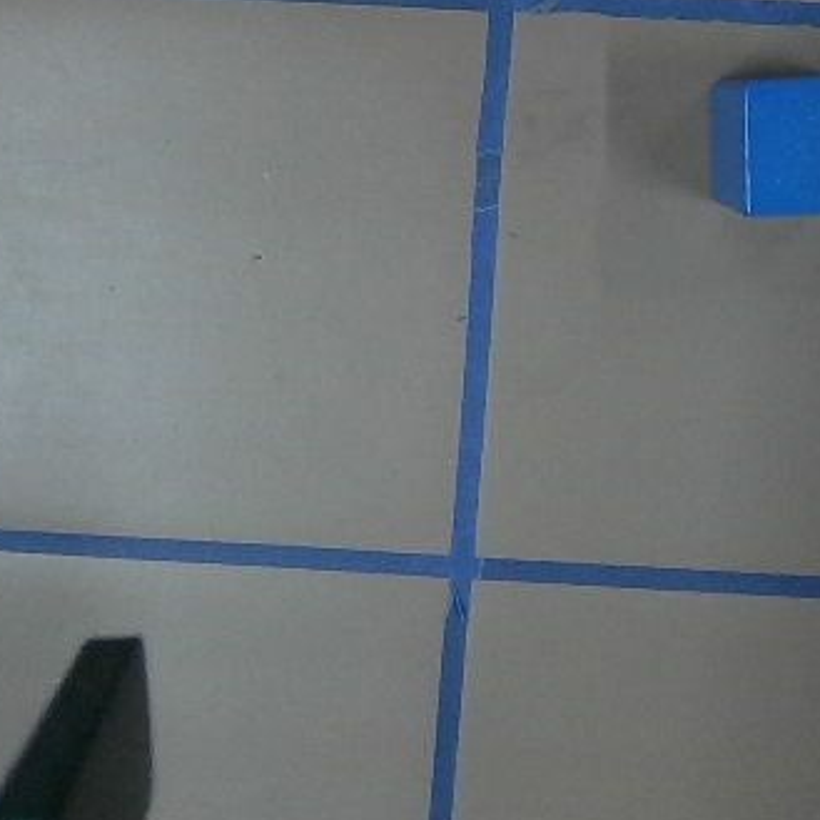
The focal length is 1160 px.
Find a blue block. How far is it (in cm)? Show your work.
Pixel: (796, 140)
Edge pixels: (797, 78), (797, 215)
Span in the image = 215 - 78 = 137 px
Actual span ≈ 4.9 cm
Depth = focal length * actual span / span in the image = 1160 * 4.9 / 137 = 41.5 cm
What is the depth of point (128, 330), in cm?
48.0
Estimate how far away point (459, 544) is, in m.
0.49
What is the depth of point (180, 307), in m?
0.48
